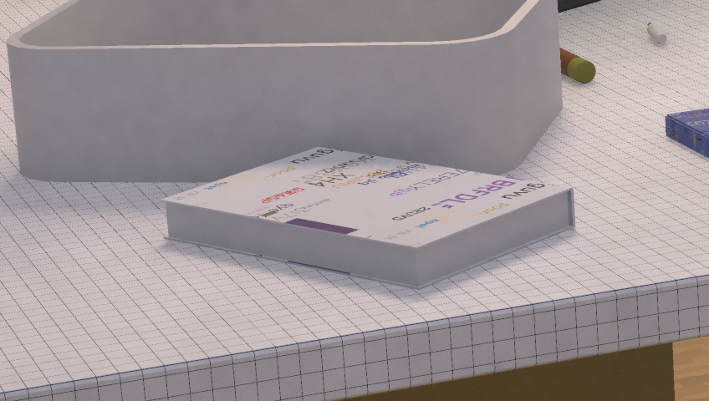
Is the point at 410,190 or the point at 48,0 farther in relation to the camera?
the point at 48,0

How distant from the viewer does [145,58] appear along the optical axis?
150.2 cm

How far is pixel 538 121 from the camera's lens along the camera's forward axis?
1548 mm

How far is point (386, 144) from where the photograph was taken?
148.1 cm

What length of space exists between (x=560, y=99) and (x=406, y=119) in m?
0.166

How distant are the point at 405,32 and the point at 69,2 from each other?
198 mm

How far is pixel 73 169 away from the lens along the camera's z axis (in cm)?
153.1

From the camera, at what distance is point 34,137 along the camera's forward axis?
5.038 ft

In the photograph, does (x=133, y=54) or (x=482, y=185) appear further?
(x=133, y=54)

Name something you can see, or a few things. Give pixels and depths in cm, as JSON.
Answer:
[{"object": "book", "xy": [369, 215], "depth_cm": 135.0}]

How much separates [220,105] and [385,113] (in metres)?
0.091

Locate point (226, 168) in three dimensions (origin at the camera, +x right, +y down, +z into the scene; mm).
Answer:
(-69, -17, 1508)

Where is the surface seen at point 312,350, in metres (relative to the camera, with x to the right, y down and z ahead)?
(-0.019, 0.066, 1.237)

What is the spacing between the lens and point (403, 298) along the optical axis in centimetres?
128.7

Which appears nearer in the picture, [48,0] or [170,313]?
[170,313]

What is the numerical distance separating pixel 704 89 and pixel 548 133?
4.89 inches

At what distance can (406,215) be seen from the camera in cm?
134.6

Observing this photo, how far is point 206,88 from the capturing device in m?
1.498
